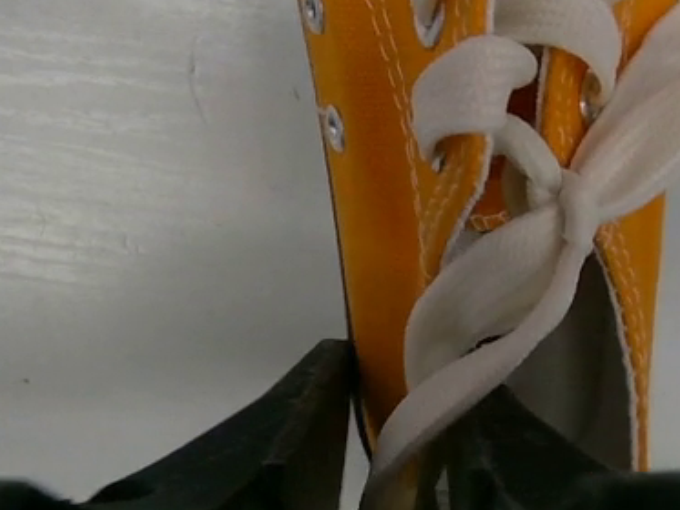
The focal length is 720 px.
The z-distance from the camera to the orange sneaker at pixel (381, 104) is 11.1 cm.
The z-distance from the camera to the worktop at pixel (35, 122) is 15.8 cm.
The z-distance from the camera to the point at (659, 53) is 10.9 cm.
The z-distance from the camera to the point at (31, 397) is 17.5 cm.
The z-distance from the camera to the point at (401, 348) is 12.1 cm.
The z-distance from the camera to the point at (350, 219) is 12.3 cm.
